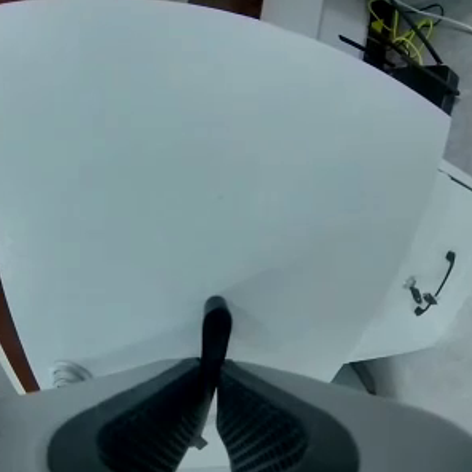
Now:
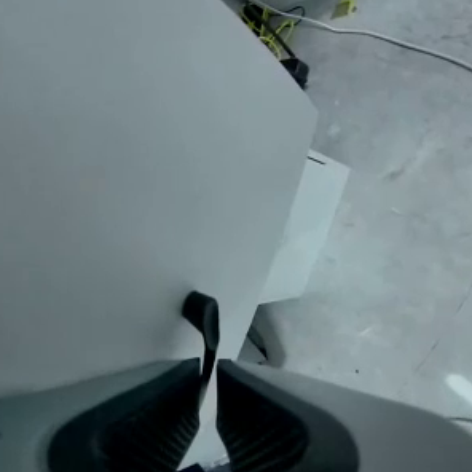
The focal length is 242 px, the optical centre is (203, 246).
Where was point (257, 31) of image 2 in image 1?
[388, 30]
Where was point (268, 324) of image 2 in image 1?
[387, 370]
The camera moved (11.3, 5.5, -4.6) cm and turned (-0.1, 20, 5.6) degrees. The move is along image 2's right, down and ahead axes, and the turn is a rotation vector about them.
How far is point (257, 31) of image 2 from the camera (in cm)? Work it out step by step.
Match in image 1: (388, 30)
Lens distortion: too large to triangulate
Estimated depth ≈ 68.7 cm
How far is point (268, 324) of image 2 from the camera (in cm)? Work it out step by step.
Match in image 1: (387, 370)
Lens distortion: too large to triangulate
Estimated depth ≈ 72.1 cm
